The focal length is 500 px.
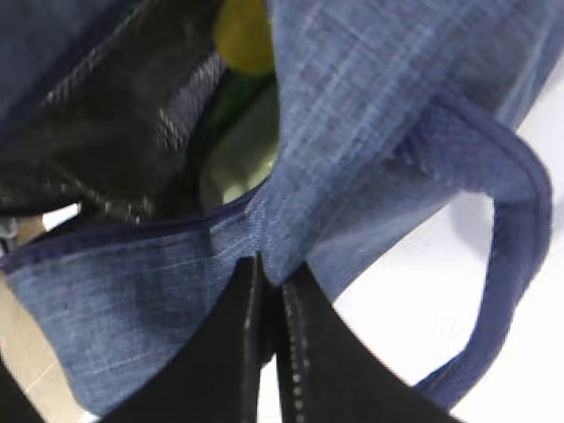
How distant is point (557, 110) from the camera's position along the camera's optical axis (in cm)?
20.7

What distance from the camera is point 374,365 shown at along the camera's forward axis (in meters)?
0.076

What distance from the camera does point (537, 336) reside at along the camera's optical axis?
213mm

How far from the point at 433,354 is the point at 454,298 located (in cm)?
2.8

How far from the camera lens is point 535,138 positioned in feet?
0.694

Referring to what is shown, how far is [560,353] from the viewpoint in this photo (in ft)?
0.684

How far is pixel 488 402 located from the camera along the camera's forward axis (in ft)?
0.731

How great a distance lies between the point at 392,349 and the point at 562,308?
7.5 centimetres

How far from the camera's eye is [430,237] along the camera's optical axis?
234 mm

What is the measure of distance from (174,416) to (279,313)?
1.65 inches

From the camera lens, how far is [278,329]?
10.5 centimetres

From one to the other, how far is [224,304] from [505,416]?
0.584 ft

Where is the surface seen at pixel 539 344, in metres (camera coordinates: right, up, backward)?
(0.106, -0.054, -0.212)

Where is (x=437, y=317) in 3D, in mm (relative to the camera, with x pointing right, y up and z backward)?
(71, -48, -233)

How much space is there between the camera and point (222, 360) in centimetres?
7.7

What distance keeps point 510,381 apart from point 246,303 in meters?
0.171

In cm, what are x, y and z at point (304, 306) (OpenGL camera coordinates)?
(0.4, -1.7, -9.3)

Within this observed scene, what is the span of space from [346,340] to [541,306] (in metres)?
0.162
